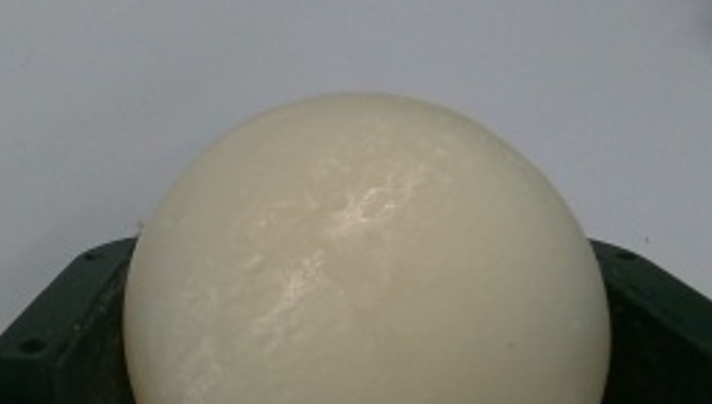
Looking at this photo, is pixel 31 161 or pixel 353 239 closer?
pixel 353 239

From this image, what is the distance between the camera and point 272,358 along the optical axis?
0.07m

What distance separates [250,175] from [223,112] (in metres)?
0.14

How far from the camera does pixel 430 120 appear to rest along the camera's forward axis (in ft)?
0.27

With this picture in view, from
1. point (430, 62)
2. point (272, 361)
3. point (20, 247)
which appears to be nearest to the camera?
point (272, 361)

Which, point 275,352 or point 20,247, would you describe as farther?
point 20,247

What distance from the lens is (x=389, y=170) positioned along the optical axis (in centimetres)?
7.4

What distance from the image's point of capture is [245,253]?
7.0 cm

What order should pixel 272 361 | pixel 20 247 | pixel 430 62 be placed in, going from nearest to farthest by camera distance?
pixel 272 361 < pixel 20 247 < pixel 430 62

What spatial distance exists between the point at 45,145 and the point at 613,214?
0.619 feet

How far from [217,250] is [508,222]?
0.04m

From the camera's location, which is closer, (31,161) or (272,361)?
(272,361)

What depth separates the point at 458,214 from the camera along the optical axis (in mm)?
73

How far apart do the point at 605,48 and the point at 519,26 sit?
1.29 inches

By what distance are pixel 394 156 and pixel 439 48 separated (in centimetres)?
16.7

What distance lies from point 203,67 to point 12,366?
170 mm

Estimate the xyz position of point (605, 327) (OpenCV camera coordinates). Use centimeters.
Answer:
(3.1, 1.6, 7.8)

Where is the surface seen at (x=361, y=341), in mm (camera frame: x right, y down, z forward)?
(1, 16, 67)

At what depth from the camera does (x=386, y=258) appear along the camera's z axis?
70mm

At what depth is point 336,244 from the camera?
0.07 metres

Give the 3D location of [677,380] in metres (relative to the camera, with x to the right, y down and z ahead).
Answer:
(0.038, 0.022, 0.075)

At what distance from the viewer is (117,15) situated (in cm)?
22.5

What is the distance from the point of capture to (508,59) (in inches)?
9.20
